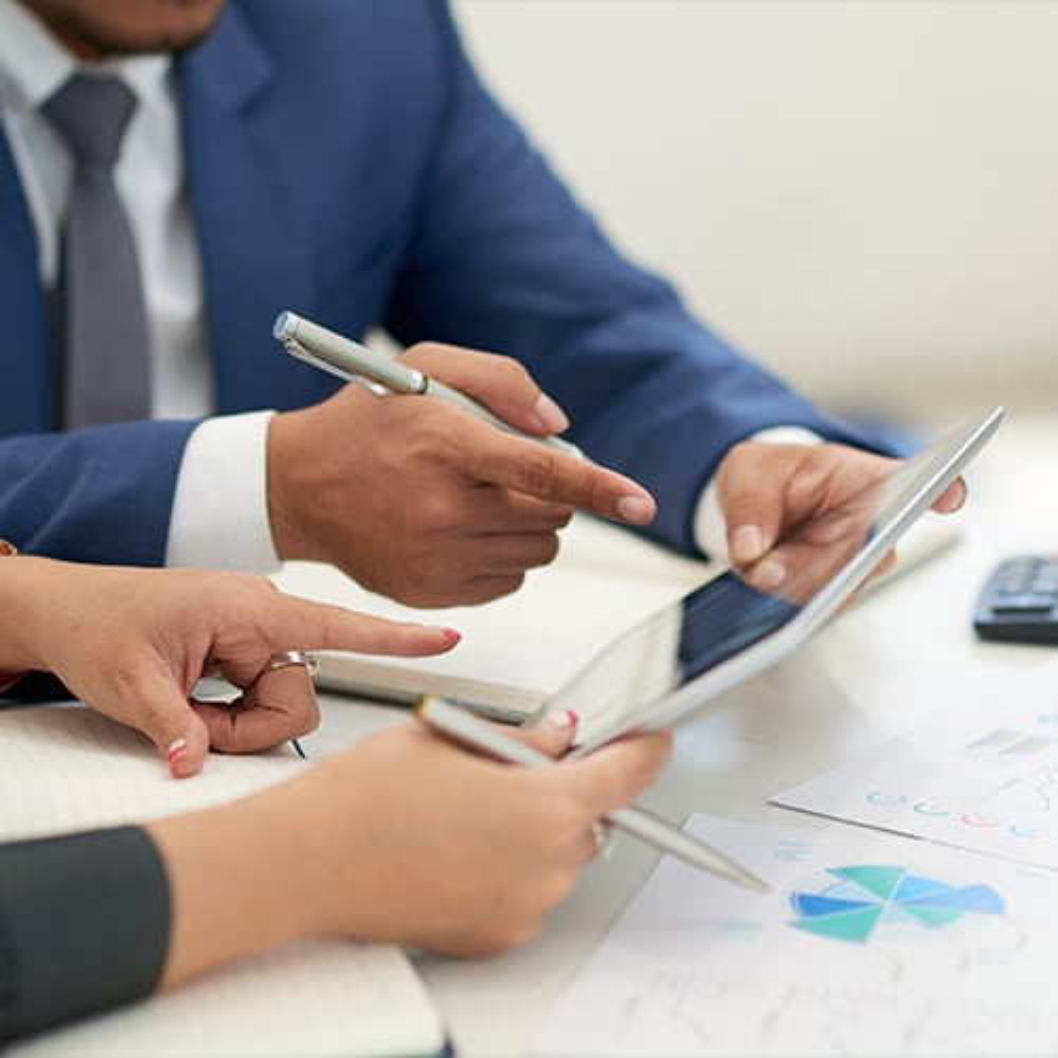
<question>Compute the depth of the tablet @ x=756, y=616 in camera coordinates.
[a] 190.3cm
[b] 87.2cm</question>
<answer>[b]</answer>
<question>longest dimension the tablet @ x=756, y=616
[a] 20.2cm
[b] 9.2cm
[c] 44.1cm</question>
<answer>[a]</answer>
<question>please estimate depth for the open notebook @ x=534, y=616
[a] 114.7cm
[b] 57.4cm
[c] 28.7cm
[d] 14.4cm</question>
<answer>[a]</answer>
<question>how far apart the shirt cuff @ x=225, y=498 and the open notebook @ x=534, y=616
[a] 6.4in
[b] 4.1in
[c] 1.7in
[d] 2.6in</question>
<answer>[a]</answer>
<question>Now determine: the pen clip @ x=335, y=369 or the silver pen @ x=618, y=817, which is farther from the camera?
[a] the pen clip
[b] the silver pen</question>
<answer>[a]</answer>
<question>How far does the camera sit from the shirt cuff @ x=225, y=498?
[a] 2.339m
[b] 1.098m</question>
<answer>[b]</answer>
